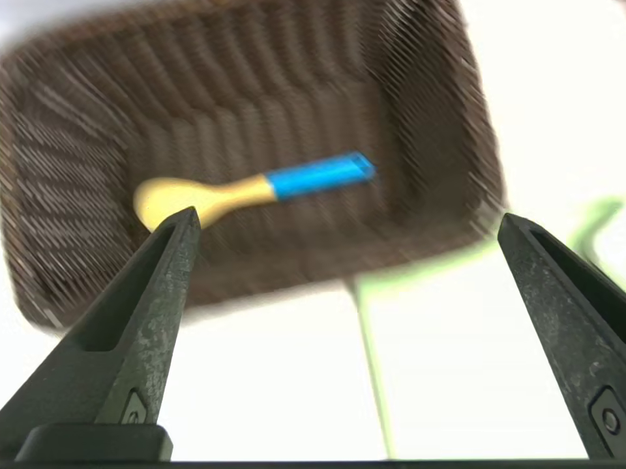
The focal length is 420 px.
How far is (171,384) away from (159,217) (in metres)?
0.13

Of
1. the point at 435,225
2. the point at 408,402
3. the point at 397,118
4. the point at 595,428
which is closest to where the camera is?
the point at 595,428

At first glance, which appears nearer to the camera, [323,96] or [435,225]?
[435,225]

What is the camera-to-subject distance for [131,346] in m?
0.07

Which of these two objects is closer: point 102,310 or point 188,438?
point 102,310

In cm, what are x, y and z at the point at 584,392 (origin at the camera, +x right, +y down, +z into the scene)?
(5.5, 3.2, 8.4)

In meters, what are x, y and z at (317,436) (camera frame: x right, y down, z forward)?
(0.004, 0.152, 0.314)

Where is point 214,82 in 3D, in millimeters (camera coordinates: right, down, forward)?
(-77, -120, 332)

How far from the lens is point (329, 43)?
1.048 feet

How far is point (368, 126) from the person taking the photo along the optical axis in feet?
1.13

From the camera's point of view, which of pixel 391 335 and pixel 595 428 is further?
pixel 391 335

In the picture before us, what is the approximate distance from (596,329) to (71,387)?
9.4 centimetres

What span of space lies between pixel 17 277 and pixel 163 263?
0.21m

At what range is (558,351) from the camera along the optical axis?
0.306ft

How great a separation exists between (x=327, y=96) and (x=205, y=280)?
192 millimetres

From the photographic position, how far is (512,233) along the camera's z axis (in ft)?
0.38

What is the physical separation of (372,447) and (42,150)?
1.035 feet

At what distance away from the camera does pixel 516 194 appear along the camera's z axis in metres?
0.34

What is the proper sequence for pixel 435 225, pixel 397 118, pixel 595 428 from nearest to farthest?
pixel 595 428 < pixel 435 225 < pixel 397 118

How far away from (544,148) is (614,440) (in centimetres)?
31.9

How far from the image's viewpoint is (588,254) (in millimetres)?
306

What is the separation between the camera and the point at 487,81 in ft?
1.18

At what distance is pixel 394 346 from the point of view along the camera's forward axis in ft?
1.04
